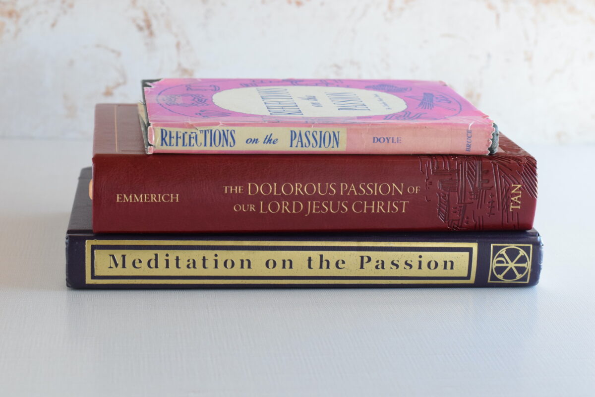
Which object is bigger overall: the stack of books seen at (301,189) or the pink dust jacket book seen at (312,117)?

The stack of books

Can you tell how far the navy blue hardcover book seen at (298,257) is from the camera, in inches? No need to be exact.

About 22 in

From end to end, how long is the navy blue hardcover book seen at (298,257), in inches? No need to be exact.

About 9 in

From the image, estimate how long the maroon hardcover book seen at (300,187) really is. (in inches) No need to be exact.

About 8 in

